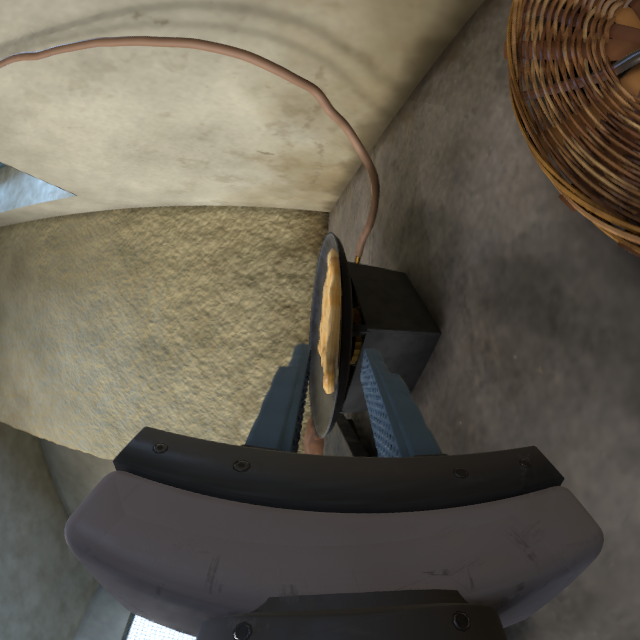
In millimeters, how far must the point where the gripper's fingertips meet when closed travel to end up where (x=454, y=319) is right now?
153

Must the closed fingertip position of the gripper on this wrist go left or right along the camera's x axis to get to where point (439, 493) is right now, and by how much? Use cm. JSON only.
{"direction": "right", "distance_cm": 1.8}

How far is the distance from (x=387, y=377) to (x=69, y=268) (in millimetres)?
1583

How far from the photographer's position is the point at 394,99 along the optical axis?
382 mm

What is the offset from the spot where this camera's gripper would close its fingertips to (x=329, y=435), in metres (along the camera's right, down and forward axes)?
(0.010, 0.237, 0.422)

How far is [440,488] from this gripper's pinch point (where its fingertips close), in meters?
0.148

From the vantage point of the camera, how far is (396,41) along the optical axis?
0.799 ft

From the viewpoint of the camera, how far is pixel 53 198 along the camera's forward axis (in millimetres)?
756

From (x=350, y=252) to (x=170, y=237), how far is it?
82.7 cm

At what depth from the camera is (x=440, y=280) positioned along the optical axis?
1.022 ft

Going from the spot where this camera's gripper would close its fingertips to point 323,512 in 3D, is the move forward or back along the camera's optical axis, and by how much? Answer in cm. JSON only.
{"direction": "back", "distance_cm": 15.2}

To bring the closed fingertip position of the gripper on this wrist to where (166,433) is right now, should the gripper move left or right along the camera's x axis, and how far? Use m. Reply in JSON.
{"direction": "left", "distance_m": 0.057}

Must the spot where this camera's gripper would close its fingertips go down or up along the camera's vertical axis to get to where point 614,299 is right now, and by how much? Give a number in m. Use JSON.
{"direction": "up", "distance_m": 0.042}

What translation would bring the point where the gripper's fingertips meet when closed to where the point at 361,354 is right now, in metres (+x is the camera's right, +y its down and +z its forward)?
(0.033, 0.007, 0.099)

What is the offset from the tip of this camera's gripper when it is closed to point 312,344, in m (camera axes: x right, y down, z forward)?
(-0.025, 0.013, 0.302)

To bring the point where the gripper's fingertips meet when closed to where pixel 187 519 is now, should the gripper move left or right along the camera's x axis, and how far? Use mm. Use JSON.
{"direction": "left", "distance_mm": 39}

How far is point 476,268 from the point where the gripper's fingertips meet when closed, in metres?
0.163

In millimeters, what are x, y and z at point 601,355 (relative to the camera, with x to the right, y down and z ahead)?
(164, 21, 109)

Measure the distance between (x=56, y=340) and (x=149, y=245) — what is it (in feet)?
2.500

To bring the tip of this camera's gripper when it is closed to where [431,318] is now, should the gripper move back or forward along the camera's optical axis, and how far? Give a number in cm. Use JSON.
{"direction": "forward", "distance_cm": 11.8}
